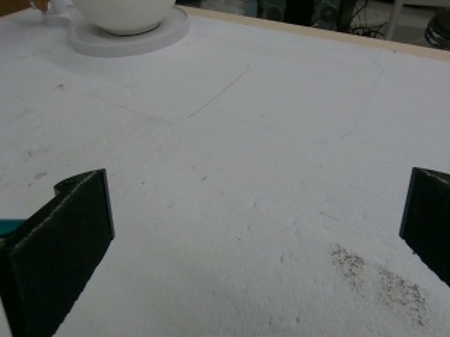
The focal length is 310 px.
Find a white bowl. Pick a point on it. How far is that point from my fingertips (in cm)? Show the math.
Where the fingertips would meet: at (247, 185), depth ≈ 11.2 cm
White bowl: at (125, 17), depth ≈ 36.1 cm
Forward = object depth - fingertip depth = 36.1 - 11.2 = 24.9 cm
Right of the fingertips ≈ -12.4 cm
Down from the fingertips ≈ -18.5 cm
Total distance = √(forward² + right² + down²) = √(24.9² + (-12.4)² + (-18.5)²) = 33.4 cm
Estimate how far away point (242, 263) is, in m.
0.173
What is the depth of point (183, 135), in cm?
25.9
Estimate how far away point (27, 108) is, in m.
0.304
